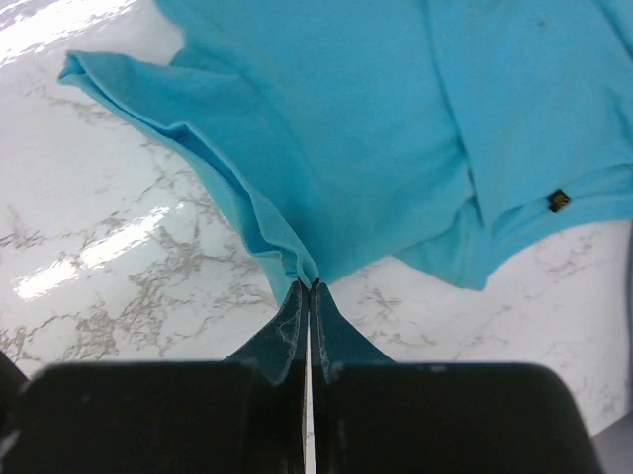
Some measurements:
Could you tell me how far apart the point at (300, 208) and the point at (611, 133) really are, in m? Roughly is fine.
0.24
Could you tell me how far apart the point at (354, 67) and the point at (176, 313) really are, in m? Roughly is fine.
0.18
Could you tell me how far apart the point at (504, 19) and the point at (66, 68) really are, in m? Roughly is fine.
0.25
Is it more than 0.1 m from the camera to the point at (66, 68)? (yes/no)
yes
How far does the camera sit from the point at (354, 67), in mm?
227
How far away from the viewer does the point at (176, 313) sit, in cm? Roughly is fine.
24
